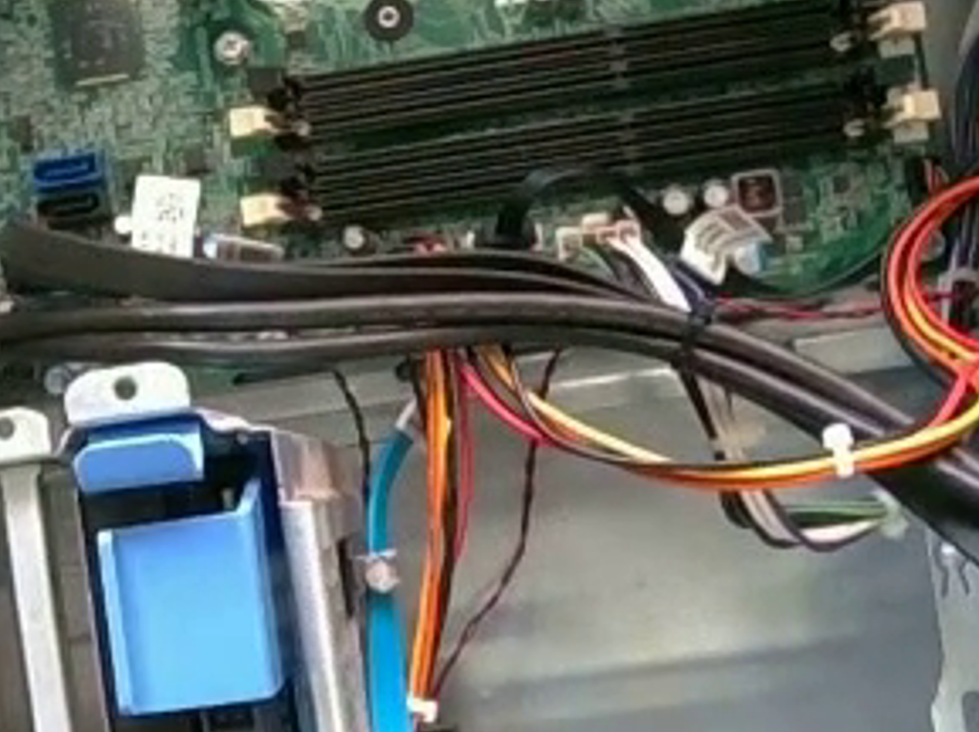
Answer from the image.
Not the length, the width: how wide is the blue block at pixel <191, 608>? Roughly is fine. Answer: 2 cm
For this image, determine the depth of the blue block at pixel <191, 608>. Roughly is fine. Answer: 19 cm
